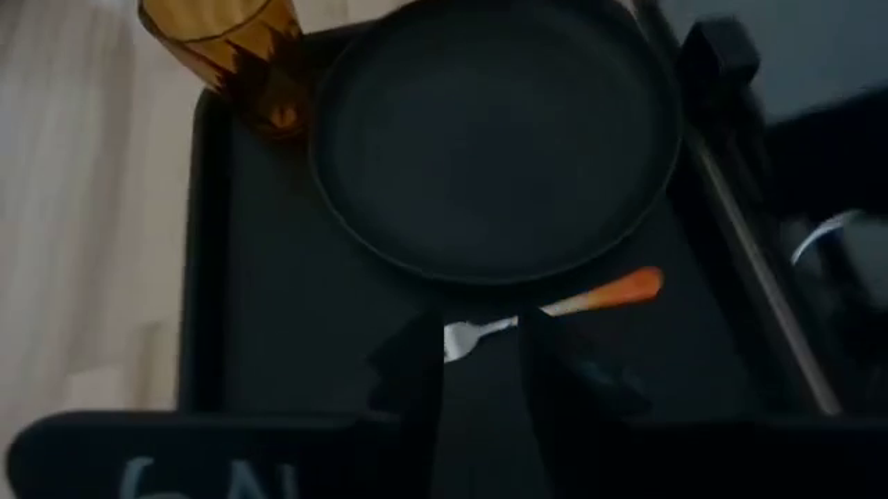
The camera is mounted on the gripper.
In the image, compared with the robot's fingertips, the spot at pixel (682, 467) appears lower.
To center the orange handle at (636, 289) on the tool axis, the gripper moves 4.4 in to the right and 2.6 in down.
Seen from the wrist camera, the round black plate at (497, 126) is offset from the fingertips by 1.1 in to the right.
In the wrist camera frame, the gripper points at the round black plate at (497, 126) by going up.
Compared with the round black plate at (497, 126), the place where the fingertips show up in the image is lower.
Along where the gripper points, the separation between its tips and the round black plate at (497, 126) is 10.5 in.
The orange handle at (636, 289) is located 8.4 in from the end effector's fingertips.
